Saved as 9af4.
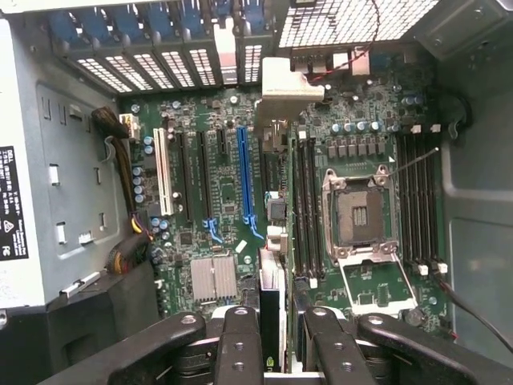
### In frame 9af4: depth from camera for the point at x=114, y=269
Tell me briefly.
Roughly 25.5 centimeters from the viewpoint.

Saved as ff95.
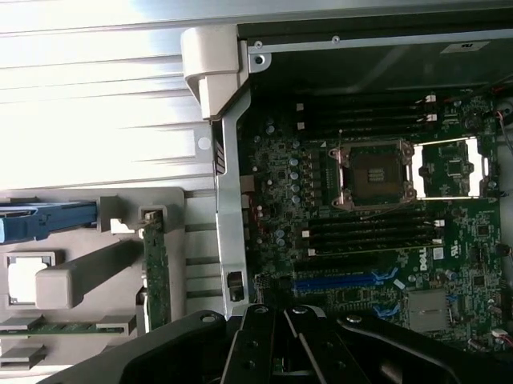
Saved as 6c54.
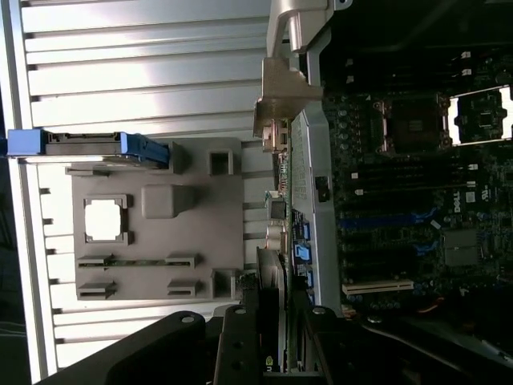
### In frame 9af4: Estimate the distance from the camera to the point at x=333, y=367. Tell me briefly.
7.5 centimeters.

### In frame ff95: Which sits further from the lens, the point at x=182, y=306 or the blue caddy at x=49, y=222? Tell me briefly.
I'd go with the point at x=182, y=306.

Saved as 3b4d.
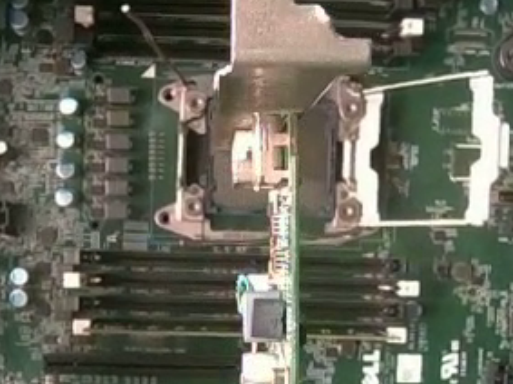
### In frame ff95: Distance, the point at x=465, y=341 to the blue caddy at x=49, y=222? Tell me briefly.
Approximately 44.9 centimeters.

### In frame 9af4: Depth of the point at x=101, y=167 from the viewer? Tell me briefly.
Approximately 27.1 centimeters.

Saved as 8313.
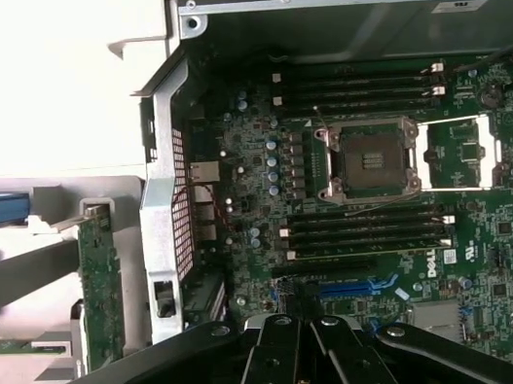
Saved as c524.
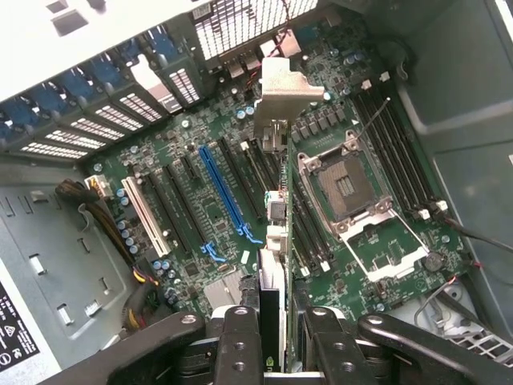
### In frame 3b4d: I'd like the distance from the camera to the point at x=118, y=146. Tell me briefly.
It's 32.3 centimeters away.

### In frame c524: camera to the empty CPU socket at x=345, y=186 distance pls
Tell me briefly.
Close to 32.8 centimeters.

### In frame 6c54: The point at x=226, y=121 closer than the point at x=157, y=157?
no

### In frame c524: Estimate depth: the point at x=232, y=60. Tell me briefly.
30.4 centimeters or so.

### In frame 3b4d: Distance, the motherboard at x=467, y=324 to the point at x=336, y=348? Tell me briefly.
Estimated: 6.2 centimeters.

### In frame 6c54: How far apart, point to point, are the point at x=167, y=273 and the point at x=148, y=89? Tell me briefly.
24.0 centimeters or so.

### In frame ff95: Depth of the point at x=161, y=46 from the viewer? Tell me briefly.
Depth: 36.4 centimeters.

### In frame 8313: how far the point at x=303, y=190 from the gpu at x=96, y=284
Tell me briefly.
Approximately 18.9 centimeters.

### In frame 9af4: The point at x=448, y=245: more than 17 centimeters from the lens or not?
yes

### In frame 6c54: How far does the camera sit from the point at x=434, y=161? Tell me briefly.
Roughly 39.4 centimeters from the viewpoint.

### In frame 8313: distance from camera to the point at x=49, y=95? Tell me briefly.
Its depth is about 37.5 centimeters.

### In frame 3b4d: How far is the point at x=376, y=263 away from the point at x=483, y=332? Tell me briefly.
Estimated: 6.1 centimeters.

